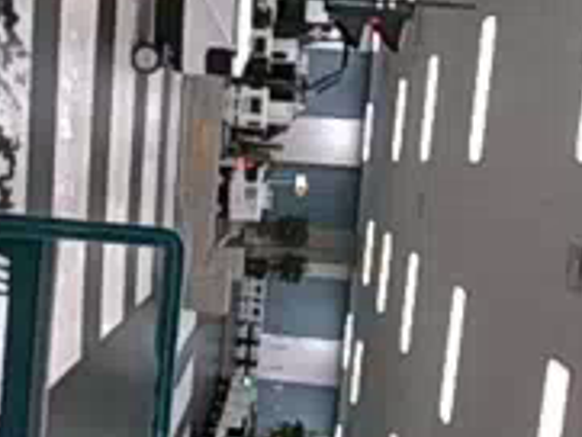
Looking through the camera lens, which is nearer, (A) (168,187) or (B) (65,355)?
(B) (65,355)

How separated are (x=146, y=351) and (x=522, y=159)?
3.179m

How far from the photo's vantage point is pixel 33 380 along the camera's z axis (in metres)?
0.476

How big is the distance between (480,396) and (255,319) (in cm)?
785.2

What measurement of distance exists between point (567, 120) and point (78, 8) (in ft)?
9.792

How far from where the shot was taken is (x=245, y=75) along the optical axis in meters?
8.990

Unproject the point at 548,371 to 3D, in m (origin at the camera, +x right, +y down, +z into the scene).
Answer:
(1.497, 0.909, 4.326)

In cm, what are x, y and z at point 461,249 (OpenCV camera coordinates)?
(153.5, 28.9, 669.3)

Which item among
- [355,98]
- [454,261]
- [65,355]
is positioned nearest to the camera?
[65,355]

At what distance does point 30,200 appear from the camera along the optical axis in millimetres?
2761

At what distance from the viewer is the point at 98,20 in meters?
3.547

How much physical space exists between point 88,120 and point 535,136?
3.086 metres

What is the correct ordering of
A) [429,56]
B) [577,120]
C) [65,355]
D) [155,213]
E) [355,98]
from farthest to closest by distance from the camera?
1. [355,98]
2. [429,56]
3. [155,213]
4. [577,120]
5. [65,355]

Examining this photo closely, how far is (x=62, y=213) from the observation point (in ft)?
10.411

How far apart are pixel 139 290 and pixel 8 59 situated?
2896mm

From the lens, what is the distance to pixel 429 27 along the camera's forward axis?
9.175m

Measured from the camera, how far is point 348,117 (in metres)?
12.523

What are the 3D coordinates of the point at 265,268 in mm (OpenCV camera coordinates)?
(-522, 943, 13143)

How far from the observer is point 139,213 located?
4.904 metres

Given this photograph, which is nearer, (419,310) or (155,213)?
(155,213)

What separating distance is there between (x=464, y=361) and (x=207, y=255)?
115.99 inches

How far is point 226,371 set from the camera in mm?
13226

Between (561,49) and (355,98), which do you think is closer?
(561,49)
